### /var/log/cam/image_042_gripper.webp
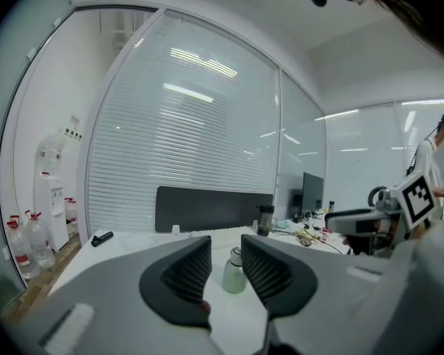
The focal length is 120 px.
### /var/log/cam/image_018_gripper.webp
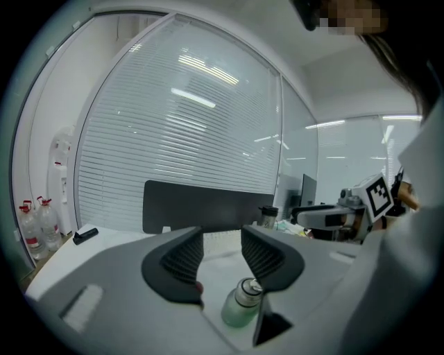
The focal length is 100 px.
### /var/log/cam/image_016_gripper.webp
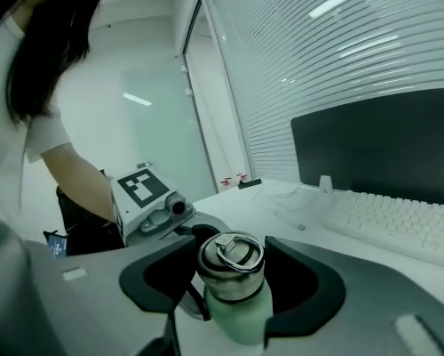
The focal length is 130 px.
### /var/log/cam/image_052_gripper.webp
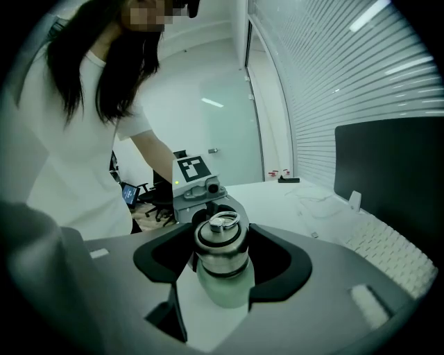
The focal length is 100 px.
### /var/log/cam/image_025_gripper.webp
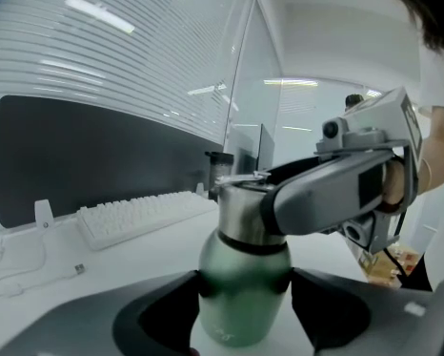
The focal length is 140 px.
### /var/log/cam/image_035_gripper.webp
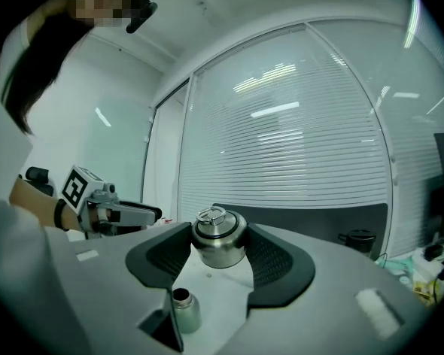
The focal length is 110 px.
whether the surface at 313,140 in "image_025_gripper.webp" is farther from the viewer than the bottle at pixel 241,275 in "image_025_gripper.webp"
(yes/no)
Yes.
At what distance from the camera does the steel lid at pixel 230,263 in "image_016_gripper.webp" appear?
Close to 7.9 cm.
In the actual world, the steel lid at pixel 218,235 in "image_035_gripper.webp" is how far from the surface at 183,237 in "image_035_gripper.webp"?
Close to 2.7 cm.
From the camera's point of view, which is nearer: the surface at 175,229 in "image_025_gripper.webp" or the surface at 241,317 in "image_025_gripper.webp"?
The surface at 241,317 in "image_025_gripper.webp" is nearer.
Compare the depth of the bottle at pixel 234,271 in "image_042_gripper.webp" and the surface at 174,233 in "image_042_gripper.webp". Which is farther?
My answer is the surface at 174,233 in "image_042_gripper.webp".
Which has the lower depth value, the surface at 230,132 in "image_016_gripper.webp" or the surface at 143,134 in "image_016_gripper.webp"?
Going with the surface at 143,134 in "image_016_gripper.webp".
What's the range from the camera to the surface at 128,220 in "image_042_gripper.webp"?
Its depth is about 49.0 cm.
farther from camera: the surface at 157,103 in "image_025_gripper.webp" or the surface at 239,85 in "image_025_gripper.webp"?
The surface at 239,85 in "image_025_gripper.webp" is more distant.
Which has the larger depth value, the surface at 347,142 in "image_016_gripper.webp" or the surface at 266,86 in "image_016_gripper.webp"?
The surface at 266,86 in "image_016_gripper.webp" is the farther one.
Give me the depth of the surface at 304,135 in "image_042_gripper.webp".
Looks like 115.4 cm.
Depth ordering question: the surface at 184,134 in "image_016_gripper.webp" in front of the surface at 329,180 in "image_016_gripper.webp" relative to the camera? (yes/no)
No.
